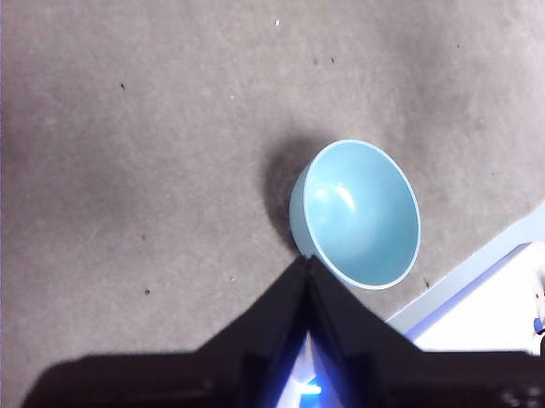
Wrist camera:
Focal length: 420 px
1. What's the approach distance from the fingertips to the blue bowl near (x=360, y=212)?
The axial distance from the jaws to the blue bowl near (x=360, y=212) is 24.9 cm.
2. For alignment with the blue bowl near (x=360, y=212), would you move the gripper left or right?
With the gripper as reference, the blue bowl near (x=360, y=212) sits to the right.
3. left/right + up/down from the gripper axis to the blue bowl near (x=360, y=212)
The sideways and vertical offset from the gripper's axis to the blue bowl near (x=360, y=212) is 4.9 cm to the right and 8.9 cm down.
